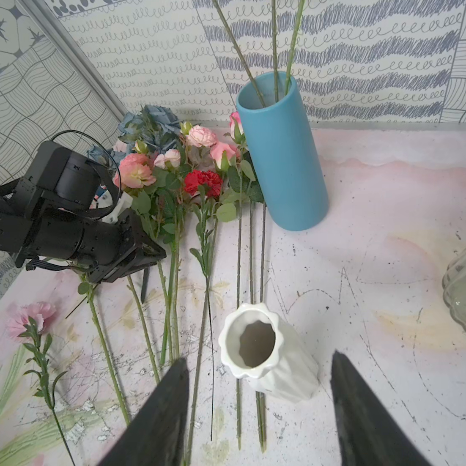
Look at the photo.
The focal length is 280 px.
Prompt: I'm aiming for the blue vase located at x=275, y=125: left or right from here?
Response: Right, that's it.

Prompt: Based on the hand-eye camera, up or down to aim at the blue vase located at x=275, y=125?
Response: Direction: up.

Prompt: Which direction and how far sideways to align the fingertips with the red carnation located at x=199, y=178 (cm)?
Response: 10.5 cm to the left.

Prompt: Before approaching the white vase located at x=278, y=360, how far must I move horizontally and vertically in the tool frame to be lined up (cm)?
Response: To center the white vase located at x=278, y=360 on the tool axis, the gripper moves 1.4 cm to the right and 9.0 cm down.

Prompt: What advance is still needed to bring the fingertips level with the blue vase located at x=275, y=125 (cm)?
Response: About 25.5 cm along the axis.

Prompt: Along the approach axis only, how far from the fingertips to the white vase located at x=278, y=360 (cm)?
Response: Something like 7.2 cm.

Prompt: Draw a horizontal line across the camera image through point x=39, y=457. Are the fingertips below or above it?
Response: In the camera image, the fingertips are above point x=39, y=457.

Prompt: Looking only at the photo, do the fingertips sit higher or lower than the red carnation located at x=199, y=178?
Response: In the photo, the fingertips appear lower than the red carnation located at x=199, y=178.

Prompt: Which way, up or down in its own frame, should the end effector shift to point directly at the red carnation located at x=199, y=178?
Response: In the gripper frame, pointing straight at the red carnation located at x=199, y=178 requires the gripper to move down.

